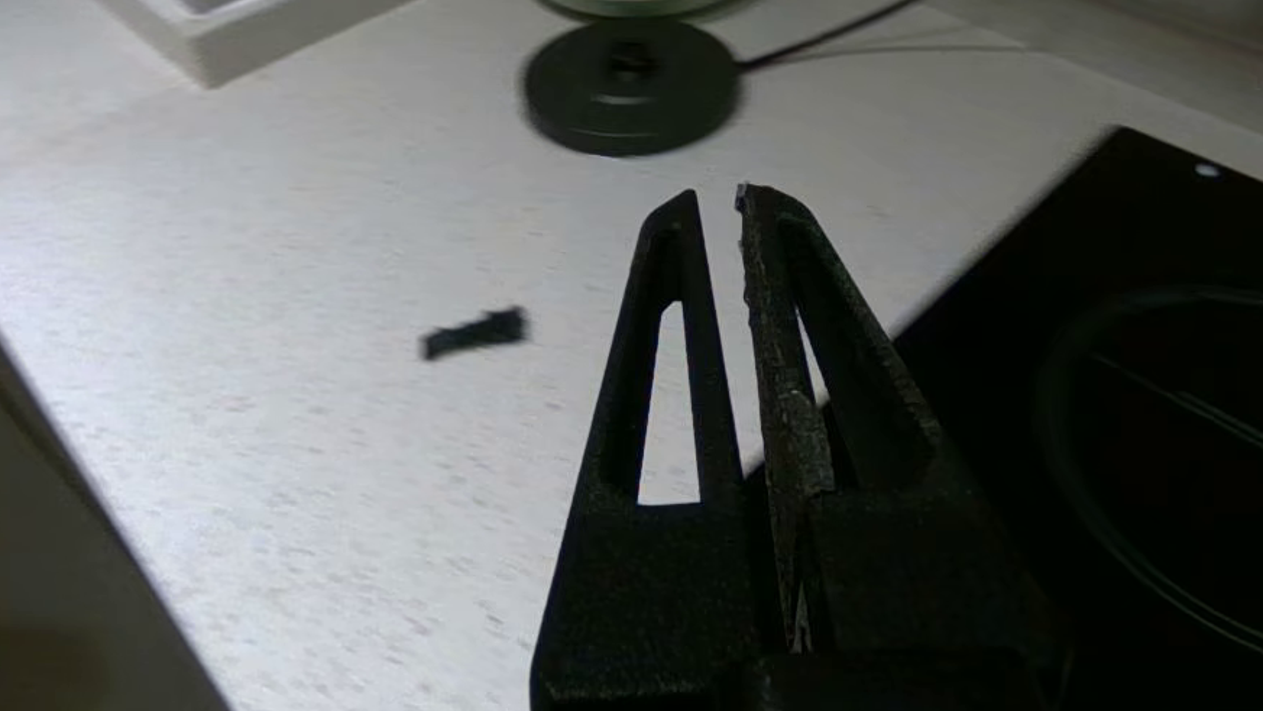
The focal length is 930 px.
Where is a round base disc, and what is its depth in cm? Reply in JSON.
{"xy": [635, 78], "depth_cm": 58.9}
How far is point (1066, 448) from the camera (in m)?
0.39
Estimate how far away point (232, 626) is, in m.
0.35
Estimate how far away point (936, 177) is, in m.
0.53
